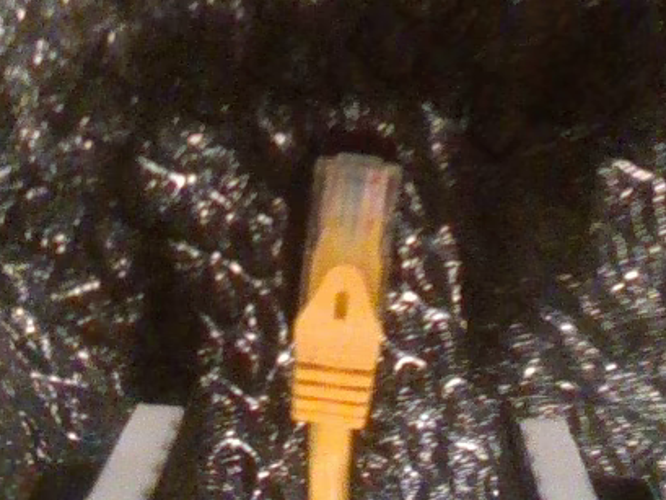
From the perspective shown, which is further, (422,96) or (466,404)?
(466,404)

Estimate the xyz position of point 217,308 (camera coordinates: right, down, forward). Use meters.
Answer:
(-0.017, 0.008, 0.143)

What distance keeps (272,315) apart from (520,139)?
0.142ft

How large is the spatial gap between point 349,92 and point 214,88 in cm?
1.7

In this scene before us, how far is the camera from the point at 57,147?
0.426 feet

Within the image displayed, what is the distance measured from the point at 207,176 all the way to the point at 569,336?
5.8cm

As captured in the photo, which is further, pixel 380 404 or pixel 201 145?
pixel 380 404

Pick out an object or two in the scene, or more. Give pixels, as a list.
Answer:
- cable (331,478)

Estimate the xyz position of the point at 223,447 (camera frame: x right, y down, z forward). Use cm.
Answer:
(-1.7, 3.0, 15.4)

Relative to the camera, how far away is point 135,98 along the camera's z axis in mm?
128

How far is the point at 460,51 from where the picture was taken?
12.6 centimetres

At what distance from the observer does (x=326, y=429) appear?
0.147 metres

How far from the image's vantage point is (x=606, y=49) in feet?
0.415

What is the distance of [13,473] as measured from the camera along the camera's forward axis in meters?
0.154

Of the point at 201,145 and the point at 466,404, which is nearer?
the point at 201,145

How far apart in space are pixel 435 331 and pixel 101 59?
0.199 ft

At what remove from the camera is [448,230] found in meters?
0.138

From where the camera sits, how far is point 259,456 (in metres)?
0.155
